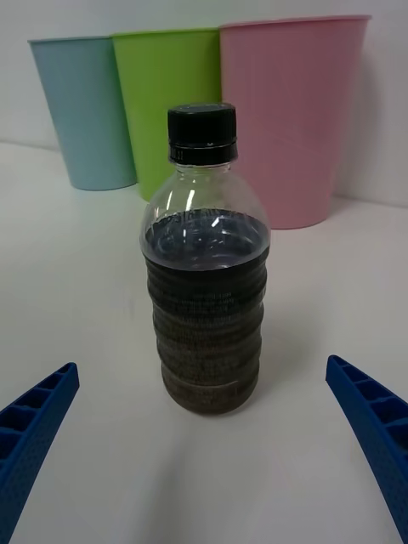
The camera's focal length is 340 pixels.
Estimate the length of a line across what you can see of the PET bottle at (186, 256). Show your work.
Actual size: about 6.2 cm
Edge pixels: (143, 253), (265, 264)
Size in pixels = sqrt((265 - 143)^2 + (264 - 253)^2) = 122 px
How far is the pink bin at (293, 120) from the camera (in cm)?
36.9
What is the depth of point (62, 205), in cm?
54.6
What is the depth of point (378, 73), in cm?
41.7
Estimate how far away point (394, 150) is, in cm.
45.2
